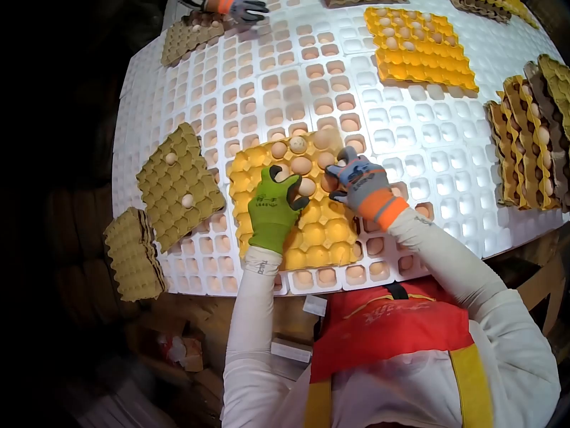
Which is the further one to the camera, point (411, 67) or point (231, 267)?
point (231, 267)

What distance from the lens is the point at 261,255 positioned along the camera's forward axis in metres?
0.36

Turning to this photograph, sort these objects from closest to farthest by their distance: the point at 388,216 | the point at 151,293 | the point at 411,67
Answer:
the point at 388,216 < the point at 411,67 < the point at 151,293

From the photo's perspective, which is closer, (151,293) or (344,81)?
(344,81)

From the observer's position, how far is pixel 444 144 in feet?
1.33

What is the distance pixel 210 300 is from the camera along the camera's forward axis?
5.024 ft

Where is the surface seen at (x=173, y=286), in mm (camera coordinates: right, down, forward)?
(-376, 246, 640)

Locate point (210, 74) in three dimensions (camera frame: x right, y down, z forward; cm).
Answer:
(-25.1, -45.5, 58.2)

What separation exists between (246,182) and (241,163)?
4.9cm

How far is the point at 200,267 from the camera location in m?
0.59

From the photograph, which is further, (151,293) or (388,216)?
(151,293)

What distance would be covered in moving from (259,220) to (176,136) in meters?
0.41

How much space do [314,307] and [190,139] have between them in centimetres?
118.6

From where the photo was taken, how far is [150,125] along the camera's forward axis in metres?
0.67

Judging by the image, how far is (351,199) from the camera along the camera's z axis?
0.35 metres

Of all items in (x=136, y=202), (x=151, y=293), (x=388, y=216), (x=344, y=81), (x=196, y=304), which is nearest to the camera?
(x=388, y=216)

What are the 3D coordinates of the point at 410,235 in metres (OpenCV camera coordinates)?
(0.188, 0.034, 0.290)

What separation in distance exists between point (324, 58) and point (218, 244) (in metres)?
0.59

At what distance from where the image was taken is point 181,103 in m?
0.62

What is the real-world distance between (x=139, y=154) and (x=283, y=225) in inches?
26.38

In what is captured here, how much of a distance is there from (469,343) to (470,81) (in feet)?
2.01

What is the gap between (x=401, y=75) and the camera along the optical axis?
39.7 centimetres

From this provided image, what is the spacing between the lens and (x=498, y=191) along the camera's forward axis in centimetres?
35.6
